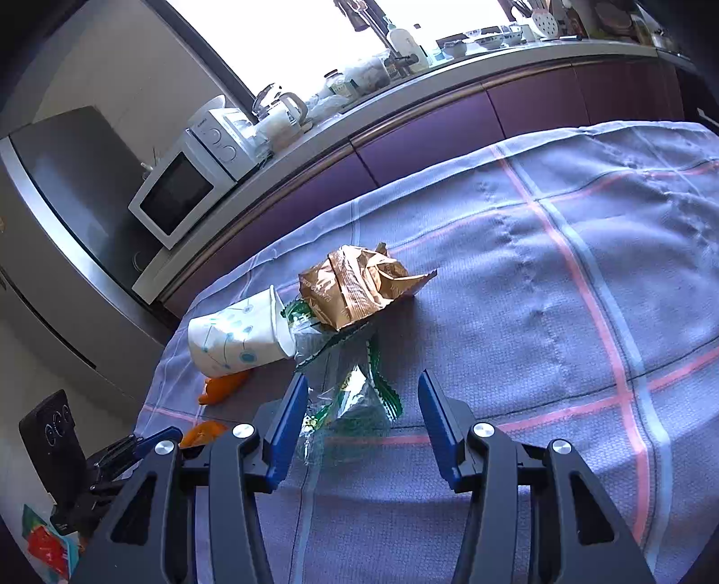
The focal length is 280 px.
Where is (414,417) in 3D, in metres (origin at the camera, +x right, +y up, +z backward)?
(0.026, -0.053, -0.128)

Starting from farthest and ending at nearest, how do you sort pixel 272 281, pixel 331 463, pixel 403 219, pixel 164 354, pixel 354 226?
pixel 164 354, pixel 272 281, pixel 354 226, pixel 403 219, pixel 331 463

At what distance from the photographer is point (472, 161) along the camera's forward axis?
227mm

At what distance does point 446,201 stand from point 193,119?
0.895 meters

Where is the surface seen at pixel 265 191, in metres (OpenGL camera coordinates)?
(-0.212, 0.264, -0.541)

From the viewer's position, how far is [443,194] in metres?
0.228

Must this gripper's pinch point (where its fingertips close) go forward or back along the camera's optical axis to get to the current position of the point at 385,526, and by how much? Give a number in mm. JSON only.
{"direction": "back", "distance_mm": 31}

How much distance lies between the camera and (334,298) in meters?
0.171

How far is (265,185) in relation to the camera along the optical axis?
0.533 meters

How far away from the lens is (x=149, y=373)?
30.43 inches

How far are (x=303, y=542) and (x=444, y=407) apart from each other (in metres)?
0.112

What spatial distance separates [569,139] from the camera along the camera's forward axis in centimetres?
16.9

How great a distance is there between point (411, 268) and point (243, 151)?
720 mm

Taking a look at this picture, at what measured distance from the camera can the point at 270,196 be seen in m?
0.554

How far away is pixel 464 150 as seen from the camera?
0.514 metres

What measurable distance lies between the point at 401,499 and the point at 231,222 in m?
0.654

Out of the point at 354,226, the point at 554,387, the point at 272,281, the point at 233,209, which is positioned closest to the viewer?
the point at 554,387

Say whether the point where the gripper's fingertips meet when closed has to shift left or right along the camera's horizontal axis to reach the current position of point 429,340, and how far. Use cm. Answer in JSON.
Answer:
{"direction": "right", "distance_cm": 3.7}

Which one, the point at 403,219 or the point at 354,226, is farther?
the point at 354,226

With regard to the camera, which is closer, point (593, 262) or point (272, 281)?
point (593, 262)

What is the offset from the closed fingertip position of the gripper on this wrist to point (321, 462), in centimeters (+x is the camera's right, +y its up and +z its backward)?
(-2.4, -4.9, -0.9)

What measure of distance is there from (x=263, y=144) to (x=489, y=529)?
3.207ft

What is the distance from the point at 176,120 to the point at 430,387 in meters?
1.315

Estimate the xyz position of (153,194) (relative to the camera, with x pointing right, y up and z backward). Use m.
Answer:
(-0.677, 0.381, -0.649)

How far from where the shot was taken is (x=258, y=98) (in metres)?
0.745

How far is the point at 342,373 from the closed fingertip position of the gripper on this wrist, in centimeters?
4.7

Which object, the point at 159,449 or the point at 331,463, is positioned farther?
the point at 331,463
